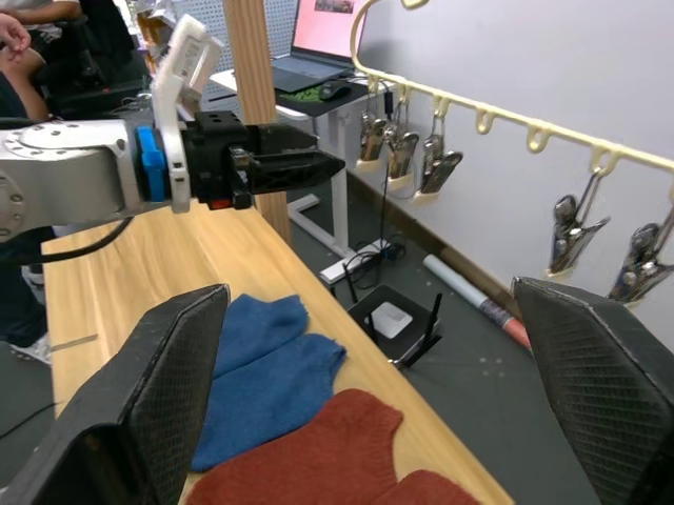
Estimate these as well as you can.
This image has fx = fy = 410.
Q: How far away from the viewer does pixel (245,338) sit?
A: 0.428 metres
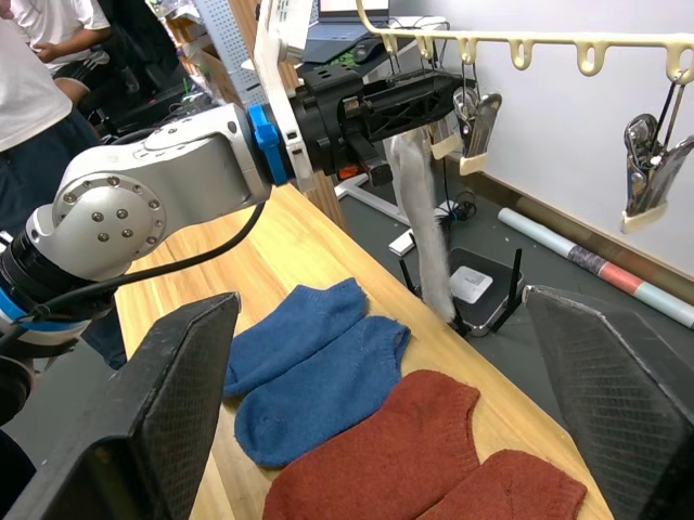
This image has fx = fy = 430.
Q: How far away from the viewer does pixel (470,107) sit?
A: 0.249 metres
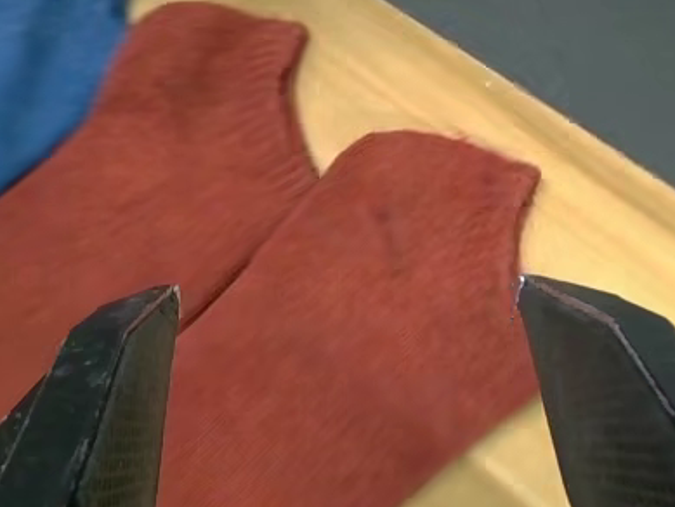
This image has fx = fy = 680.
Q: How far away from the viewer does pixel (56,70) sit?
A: 0.233 metres
